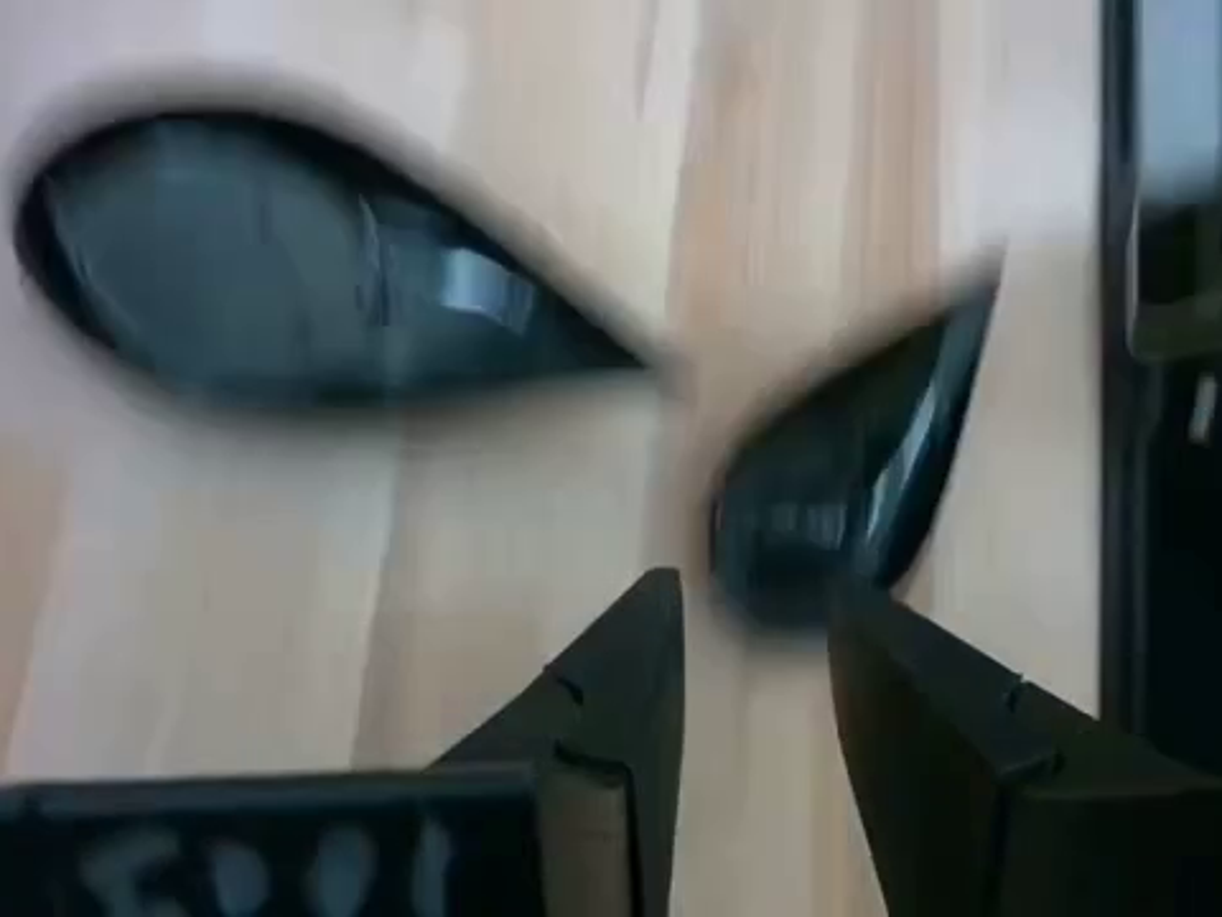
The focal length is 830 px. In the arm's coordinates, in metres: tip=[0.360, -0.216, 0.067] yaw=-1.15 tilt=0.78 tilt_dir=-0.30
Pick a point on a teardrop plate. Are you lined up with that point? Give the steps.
Teardrop plate: pixel (306, 255)
Going straight down, the gripper lands at: (544, 623)
Error right in the picture ≈ -0.054 m
Error up in the picture ≈ 0.059 m
Picture right, in the arm's axes = (cos(yaw), sin(yaw)) = (cos(-1.15), sin(-1.15)) = (0.408, -0.913)
Picture up, in the arm's axes = (-sin(yaw), cos(yaw)) = (0.913, 0.408)
Move = error right × picture right + error up × picture up = -0.054 × (0.408, -0.913) + 0.059 × (0.913, 0.408) = (0.032, 0.073) m
Target = tip + move = (0.360, -0.216) + (0.032, 0.073) = (0.392, -0.143) m
Distance to move = √(0.032² + 0.073²) = 0.080 m
Lined up (within 0.02 m)? 0.080 ≥ 0.02, so no
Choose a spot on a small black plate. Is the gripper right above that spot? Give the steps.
Small black plate: pixel (790, 551)
Going straight down, the gripper lands at: (544, 623)
Error right in the picture ≈ 0.040 m
Error up in the picture ≈ 0.014 m
Picture right, in the arm's axes = (cos(yaw), sin(yaw)) = (cos(-1.15), sin(-1.15)) = (0.408, -0.913)
Picture up, in the arm's axes = (-sin(yaw), cos(yaw)) = (0.913, 0.408)
Move = error right × picture right + error up × picture up = 0.040 × (0.408, -0.913) + 0.014 × (0.913, 0.408) = (0.029, -0.031) m
Target = tip + move = (0.360, -0.216) + (0.029, -0.031) = (0.389, -0.247) m
Distance to move = √(0.029² + (-0.031)²) = 0.042 m
Lined up (within 0.02 m)? 0.042 ≥ 0.02, so no
